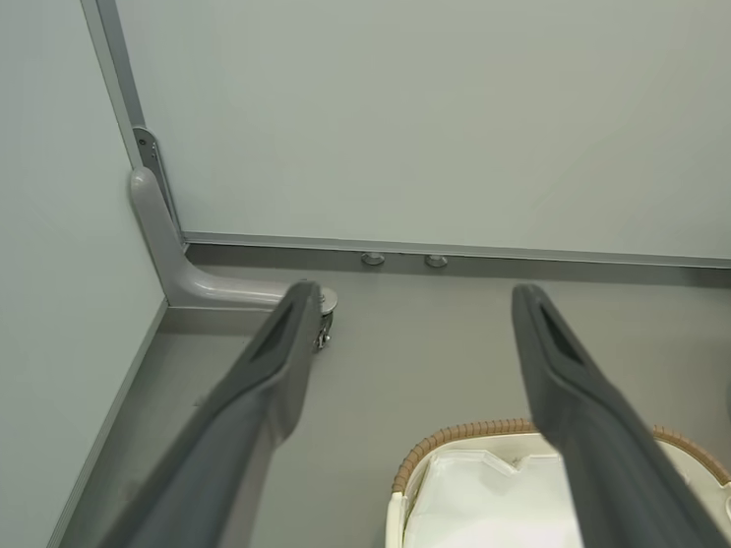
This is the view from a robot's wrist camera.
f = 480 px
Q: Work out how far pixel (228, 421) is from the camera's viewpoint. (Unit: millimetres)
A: 72 millimetres from the camera.
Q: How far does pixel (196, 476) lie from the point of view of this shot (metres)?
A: Close to 0.064 metres.
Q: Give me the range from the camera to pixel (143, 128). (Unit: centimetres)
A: The depth is 59.8 centimetres.
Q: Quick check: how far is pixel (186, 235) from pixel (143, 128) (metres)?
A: Approximately 0.165 metres.
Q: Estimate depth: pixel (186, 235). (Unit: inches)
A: Approximately 27.9 inches.
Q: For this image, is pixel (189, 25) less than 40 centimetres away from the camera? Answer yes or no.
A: no
